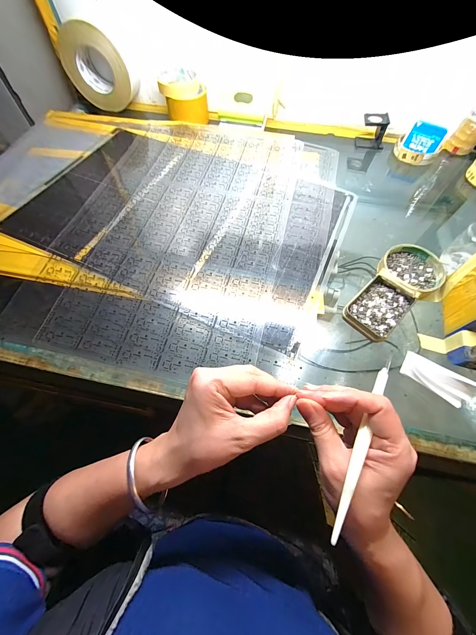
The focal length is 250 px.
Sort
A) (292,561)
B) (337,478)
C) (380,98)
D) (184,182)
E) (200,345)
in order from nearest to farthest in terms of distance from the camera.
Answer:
(337,478), (200,345), (292,561), (184,182), (380,98)

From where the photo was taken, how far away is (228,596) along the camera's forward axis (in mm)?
189

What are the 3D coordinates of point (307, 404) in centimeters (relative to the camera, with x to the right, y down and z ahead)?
(5.7, 7.2, 20.8)

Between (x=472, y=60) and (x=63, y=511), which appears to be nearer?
(x=63, y=511)

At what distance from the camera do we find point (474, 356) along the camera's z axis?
0.28 m

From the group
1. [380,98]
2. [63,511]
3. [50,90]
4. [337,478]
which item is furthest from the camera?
[50,90]

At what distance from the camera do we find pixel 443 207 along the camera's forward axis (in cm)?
71.5

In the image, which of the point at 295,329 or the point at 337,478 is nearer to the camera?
the point at 337,478

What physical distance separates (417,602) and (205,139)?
27.76 inches

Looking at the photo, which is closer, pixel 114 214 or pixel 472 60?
pixel 114 214

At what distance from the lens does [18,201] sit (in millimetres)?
430

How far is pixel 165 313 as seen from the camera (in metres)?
0.33

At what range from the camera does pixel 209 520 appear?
0.39m

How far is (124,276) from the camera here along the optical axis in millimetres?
356

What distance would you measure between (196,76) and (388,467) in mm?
737

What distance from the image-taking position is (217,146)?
51.3cm

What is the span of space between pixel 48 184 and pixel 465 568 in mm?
1999

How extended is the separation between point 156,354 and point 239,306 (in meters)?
0.12

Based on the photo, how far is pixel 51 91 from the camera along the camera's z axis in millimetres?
707

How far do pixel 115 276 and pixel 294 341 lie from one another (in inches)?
10.32

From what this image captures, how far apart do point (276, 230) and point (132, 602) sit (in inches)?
16.96

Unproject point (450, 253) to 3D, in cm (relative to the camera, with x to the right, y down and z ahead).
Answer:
(31.2, -9.4, 36.9)

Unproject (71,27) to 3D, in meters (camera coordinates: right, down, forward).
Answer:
(-0.320, -0.557, 0.483)
